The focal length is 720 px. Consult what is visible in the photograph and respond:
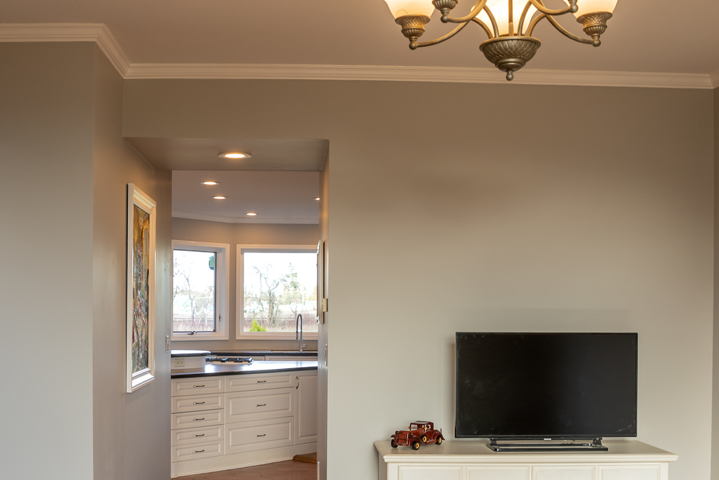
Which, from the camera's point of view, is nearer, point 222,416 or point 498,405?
point 498,405

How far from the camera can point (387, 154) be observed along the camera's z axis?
11.9ft

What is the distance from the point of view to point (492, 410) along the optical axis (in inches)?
133

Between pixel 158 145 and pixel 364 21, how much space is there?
135 cm

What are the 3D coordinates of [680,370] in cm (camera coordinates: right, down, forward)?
(161, 67, 370)

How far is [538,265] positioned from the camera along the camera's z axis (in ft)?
12.1

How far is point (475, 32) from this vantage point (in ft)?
10.4

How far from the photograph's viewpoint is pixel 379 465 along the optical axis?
11.3ft

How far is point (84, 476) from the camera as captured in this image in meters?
2.92

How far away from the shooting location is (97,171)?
3104 mm

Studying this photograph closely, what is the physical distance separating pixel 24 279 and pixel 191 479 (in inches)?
134

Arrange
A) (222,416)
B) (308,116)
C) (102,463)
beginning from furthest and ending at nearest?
(222,416), (308,116), (102,463)

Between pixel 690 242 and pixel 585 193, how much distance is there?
59cm

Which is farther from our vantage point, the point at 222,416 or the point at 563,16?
the point at 222,416

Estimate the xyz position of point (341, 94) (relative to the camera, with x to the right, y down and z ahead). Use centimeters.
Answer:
(-10, -71, 364)

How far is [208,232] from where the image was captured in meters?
8.85

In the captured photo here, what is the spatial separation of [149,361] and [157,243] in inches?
31.0

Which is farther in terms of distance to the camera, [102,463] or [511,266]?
[511,266]

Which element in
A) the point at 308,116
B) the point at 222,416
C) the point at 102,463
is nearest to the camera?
the point at 102,463

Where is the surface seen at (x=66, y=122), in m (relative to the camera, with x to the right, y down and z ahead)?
(-1.26, -0.50, 3.05)

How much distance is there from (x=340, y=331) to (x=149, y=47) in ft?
5.24

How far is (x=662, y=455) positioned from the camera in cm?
329

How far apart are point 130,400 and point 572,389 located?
224cm
